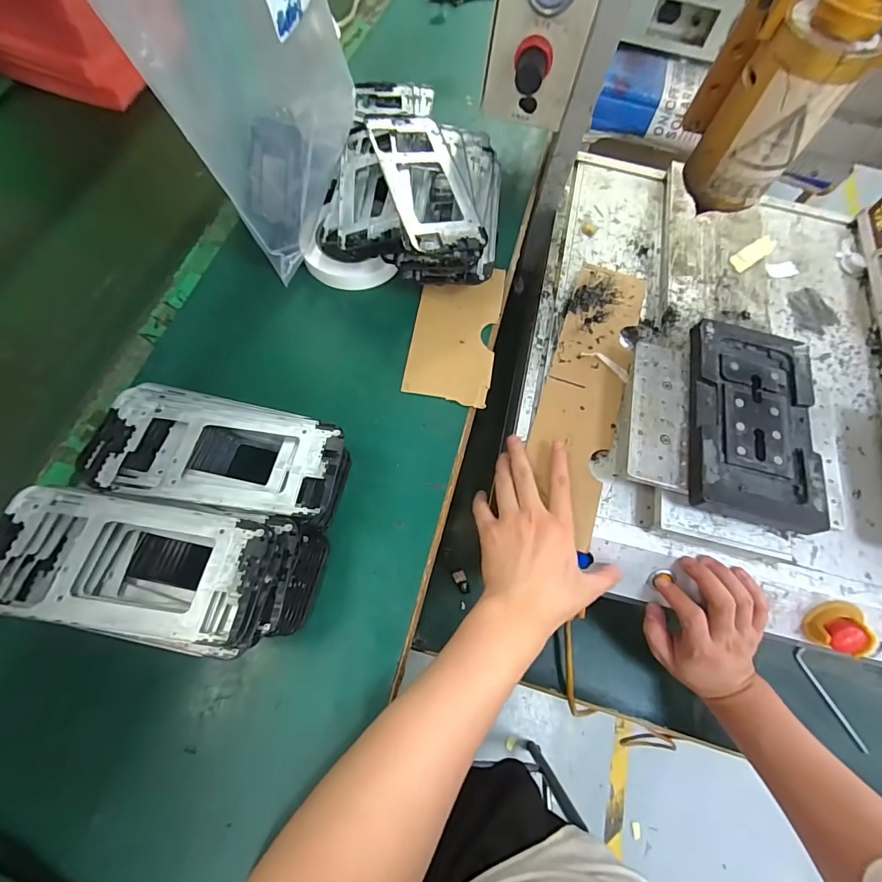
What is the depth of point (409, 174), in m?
0.399
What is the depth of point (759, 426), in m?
0.393
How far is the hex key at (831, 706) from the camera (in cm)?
47.1
